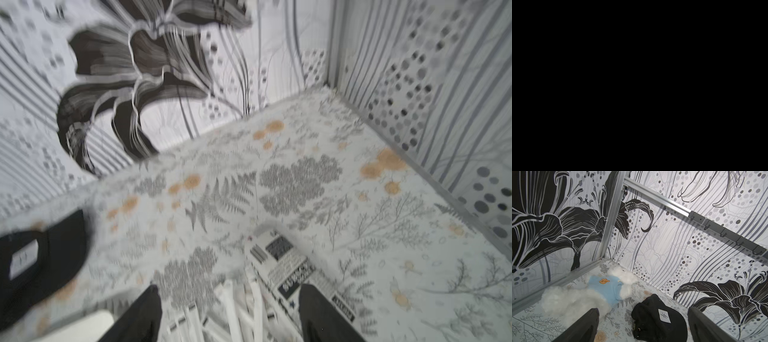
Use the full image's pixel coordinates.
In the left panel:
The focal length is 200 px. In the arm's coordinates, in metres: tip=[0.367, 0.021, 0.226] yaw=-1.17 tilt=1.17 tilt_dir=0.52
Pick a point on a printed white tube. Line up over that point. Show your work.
Printed white tube: pixel (285, 266)
Where the gripper would land: (277, 335)
Offset right in the picture ≈ 0.023 m
Offset up in the picture ≈ 0.066 m
Picture right, in the arm's axes = (cos(yaw), sin(yaw)) = (cos(-1.17), sin(-1.17)) = (0.390, -0.921)
Picture up, in the arm's axes = (-sin(yaw), cos(yaw)) = (0.921, 0.390)
Move = offset right × picture right + offset up × picture up = 0.023 × (0.390, -0.921) + 0.066 × (0.921, 0.390) = (0.070, 0.005) m
Goal = tip + move = (0.367, 0.021) + (0.070, 0.005) = (0.437, 0.026) m
Length of the move = √(0.070² + 0.005²) = 0.070 m
Lined up before the move (within 0.02 m)? 0.070 ≥ 0.02, so no
